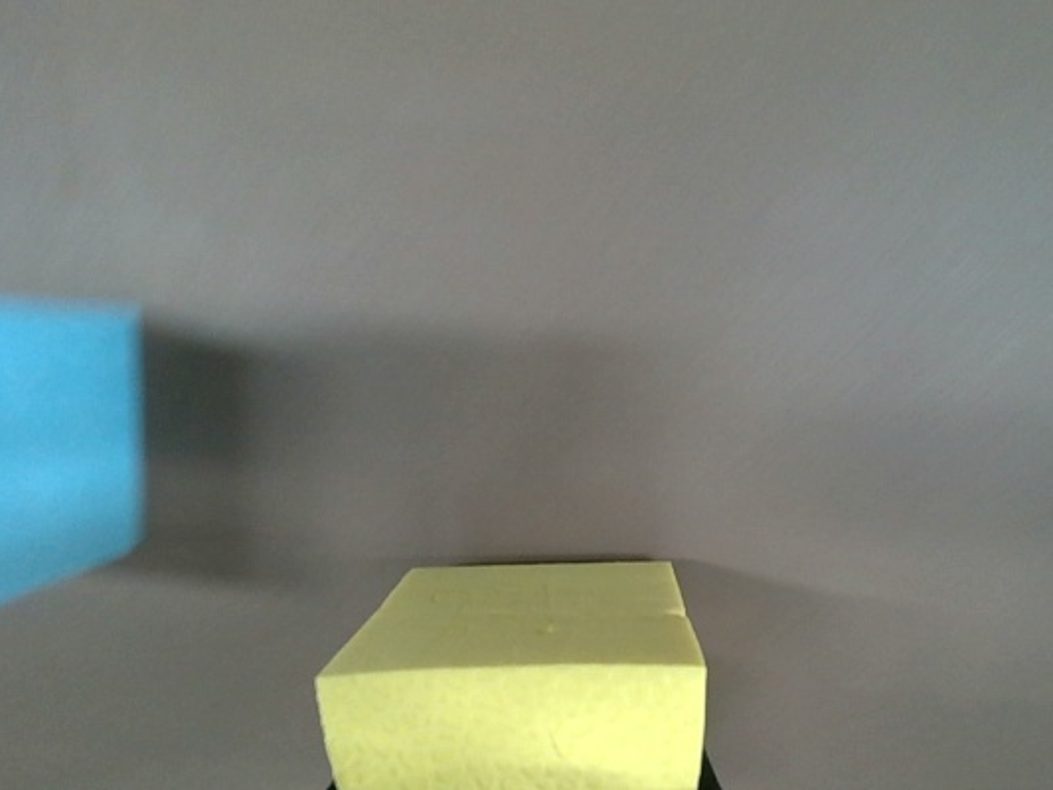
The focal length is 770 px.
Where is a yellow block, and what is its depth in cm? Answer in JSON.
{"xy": [514, 710], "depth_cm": 11.5}
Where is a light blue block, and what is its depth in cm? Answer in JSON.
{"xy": [46, 429], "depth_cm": 16.1}
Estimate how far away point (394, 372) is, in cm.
18.1
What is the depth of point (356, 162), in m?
0.173
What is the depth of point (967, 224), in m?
0.165
